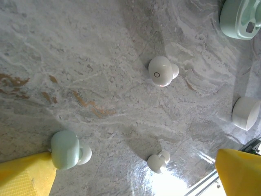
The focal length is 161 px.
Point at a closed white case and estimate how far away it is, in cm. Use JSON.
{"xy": [247, 114], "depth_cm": 23.4}
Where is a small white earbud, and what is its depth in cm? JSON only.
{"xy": [158, 161], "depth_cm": 14.9}
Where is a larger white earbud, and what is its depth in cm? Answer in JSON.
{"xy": [162, 71], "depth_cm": 10.3}
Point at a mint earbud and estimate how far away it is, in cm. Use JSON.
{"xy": [67, 150], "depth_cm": 8.2}
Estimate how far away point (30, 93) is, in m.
0.074
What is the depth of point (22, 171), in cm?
6.8
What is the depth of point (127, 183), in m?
0.148
